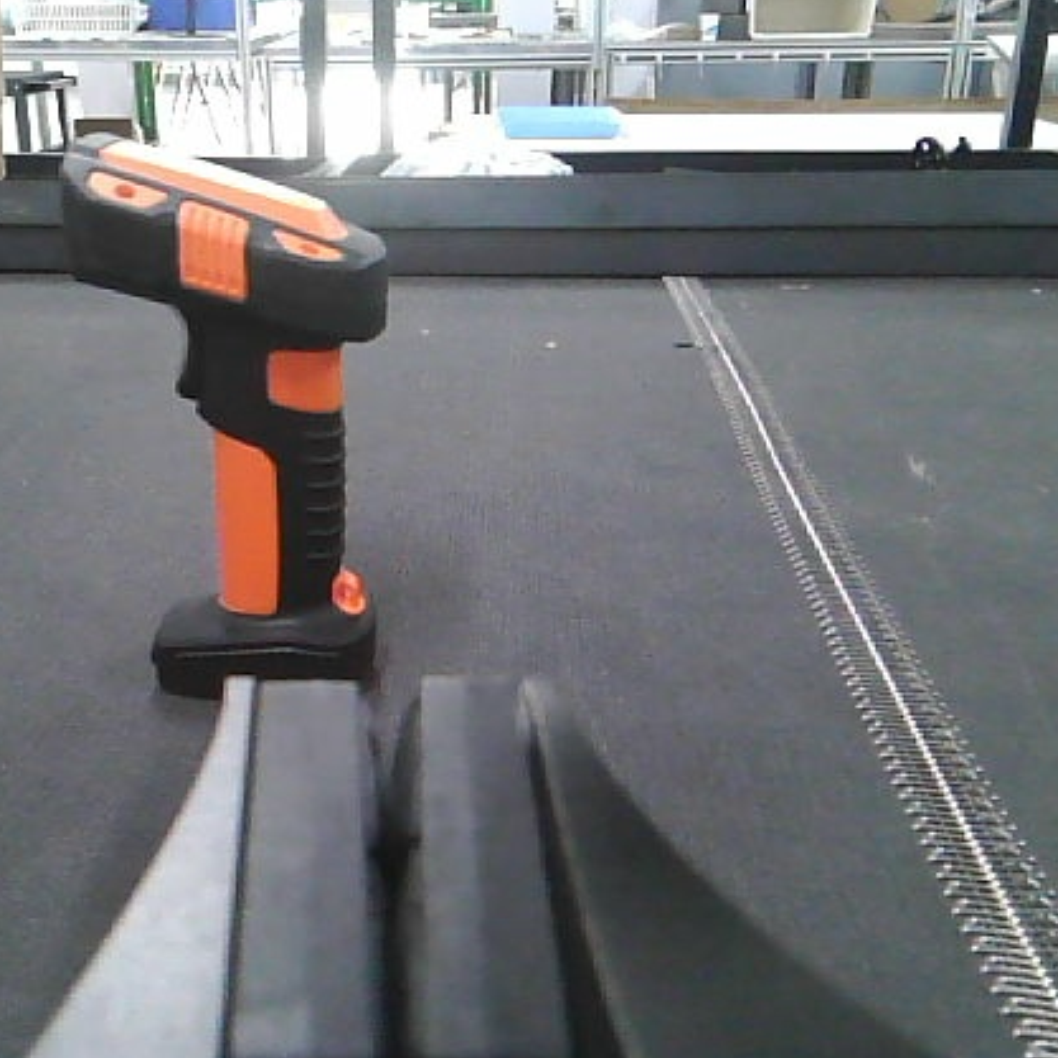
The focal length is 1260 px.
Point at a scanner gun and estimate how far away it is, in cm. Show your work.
Position in the image: (249, 409)
Edge pixels: (224, 168), (224, 686)
Size in pixels = 686 - 168 = 518 px
True size: about 17.3 cm
Depth = focal length * true size / size in pixels = 1260 * 17.3 / 518 = 42.1 cm
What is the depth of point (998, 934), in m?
0.325
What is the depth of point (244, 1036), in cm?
7.5
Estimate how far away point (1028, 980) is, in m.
0.310
